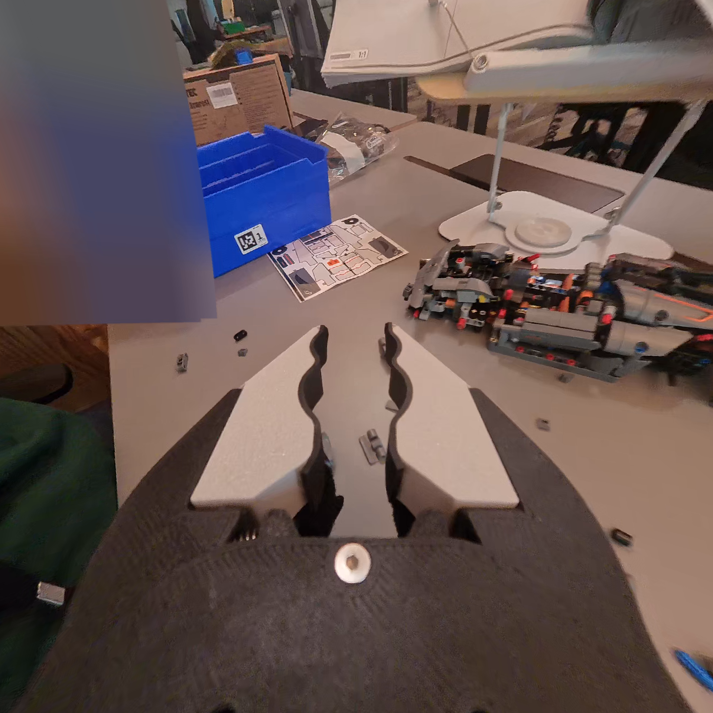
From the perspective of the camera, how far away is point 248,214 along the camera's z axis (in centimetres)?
39.2

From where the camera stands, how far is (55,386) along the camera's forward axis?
413mm

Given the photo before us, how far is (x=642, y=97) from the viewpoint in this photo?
0.763 ft

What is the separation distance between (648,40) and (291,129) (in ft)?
2.47

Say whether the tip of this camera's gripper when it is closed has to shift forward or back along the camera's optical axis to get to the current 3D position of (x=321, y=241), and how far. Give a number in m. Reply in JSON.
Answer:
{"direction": "forward", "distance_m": 0.299}

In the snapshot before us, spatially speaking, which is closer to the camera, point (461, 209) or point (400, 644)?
point (400, 644)

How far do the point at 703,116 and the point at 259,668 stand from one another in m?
1.21

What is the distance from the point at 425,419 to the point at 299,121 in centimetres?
108.7

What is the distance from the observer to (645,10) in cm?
20.2

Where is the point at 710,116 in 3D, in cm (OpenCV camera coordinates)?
(81.2, -55.2, 68.7)

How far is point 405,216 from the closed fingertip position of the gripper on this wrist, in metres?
0.38

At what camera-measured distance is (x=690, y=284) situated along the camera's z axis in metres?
0.23

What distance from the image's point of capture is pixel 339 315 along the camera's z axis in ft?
1.13

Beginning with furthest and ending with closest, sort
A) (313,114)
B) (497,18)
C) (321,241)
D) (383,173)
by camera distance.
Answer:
(313,114), (383,173), (321,241), (497,18)

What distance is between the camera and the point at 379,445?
23.7cm

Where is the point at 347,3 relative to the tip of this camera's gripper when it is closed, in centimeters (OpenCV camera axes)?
(-1.0, -35.0, 15.7)

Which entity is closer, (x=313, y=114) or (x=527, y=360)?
(x=527, y=360)

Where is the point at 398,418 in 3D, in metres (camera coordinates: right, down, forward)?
(0.012, 0.018, 0.086)

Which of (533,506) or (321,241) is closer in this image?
(533,506)

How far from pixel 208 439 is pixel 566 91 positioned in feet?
1.19

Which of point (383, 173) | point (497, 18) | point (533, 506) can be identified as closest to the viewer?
point (533, 506)

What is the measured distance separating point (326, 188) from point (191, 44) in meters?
6.08

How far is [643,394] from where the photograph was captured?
24.0cm

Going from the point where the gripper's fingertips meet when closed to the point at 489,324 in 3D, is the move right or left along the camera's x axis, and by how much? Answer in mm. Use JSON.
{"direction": "right", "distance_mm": 136}

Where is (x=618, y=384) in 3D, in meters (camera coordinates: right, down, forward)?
(0.217, 0.023, 0.248)

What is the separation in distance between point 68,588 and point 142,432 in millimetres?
117

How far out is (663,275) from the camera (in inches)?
9.05
